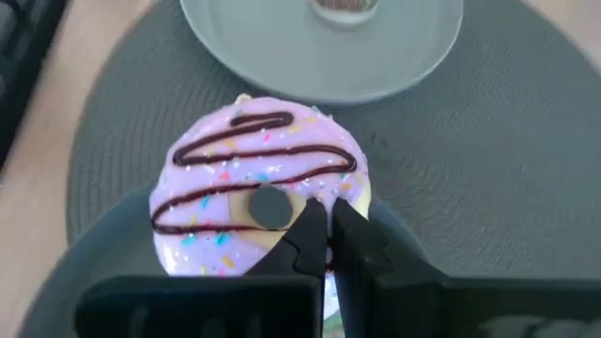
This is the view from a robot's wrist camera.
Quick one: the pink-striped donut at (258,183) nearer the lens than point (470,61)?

Yes

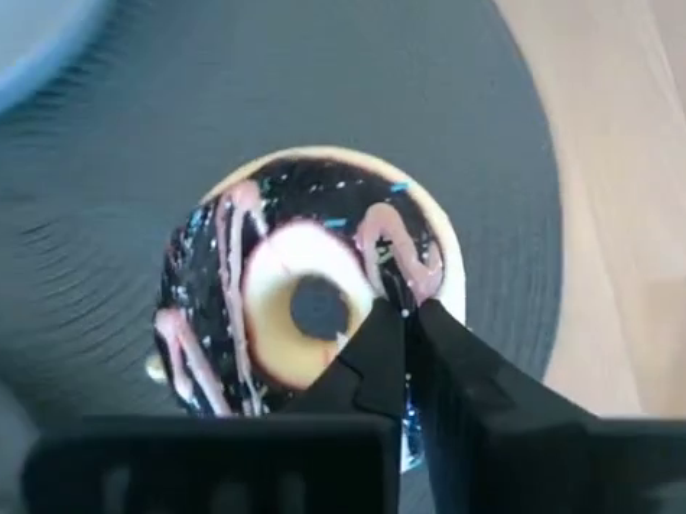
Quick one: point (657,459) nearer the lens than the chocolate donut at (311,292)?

Yes

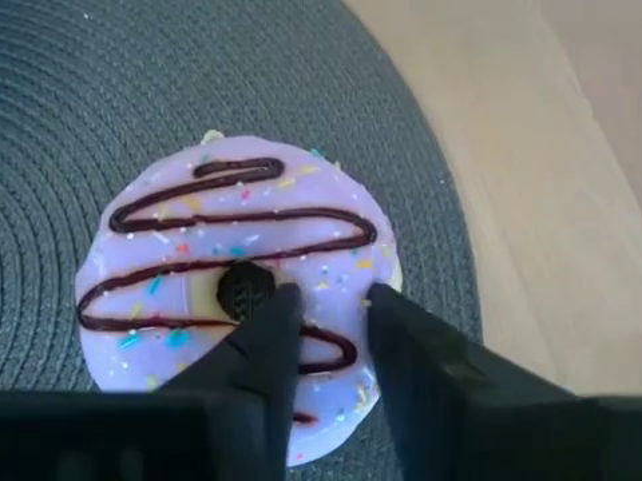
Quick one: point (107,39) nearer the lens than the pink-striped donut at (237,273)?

No

